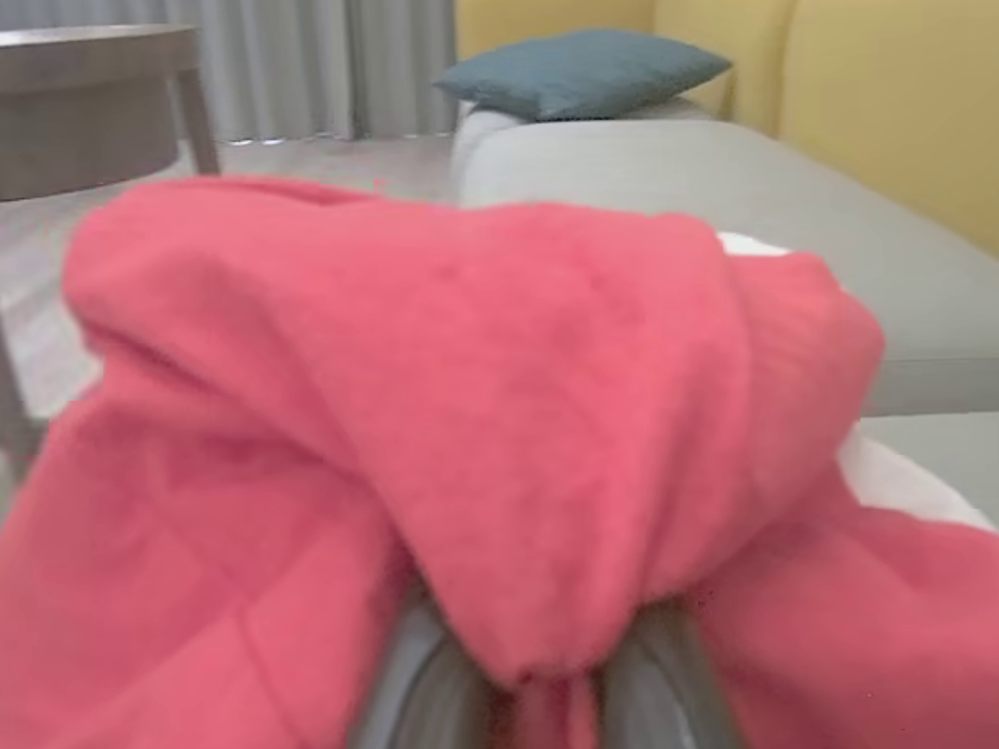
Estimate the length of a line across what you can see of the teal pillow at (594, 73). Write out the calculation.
Physical size ≈ 62.4 cm
Edges: (438, 79), (724, 69)
Size in pixels = √((724 - 438)² + (79 - 69)²) = 286 px
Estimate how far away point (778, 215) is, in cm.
90.6
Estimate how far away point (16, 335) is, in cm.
161.6
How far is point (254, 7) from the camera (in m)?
3.428
